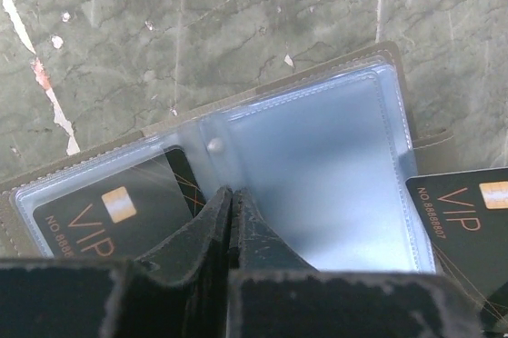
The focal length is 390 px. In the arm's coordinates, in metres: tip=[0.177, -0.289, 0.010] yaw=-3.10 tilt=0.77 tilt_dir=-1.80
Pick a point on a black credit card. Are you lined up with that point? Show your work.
Black credit card: at (113, 219)
Going straight down, the gripper lands at: (230, 191)
Offset right in the image ≈ -0.043 m
Offset up in the image ≈ -0.005 m
Image right, in the arm's axes = (cos(yaw), sin(yaw)) = (cos(-3.10), sin(-3.10)) = (-0.999, -0.042)
Image up, in the arm's axes = (-sin(yaw), cos(yaw)) = (0.042, -0.999)
Move = offset right · image right + offset up · image up = -0.043 · (-0.999, -0.042) + (-0.005) · (0.042, -0.999) = (0.043, 0.007) m
Goal = tip + move = (0.177, -0.289) + (0.043, 0.007) = (0.220, -0.282) m
Distance to move = √(0.043² + 0.007²) = 0.044 m
Lined up (within 0.02 m)? 0.044 ≥ 0.02, so no
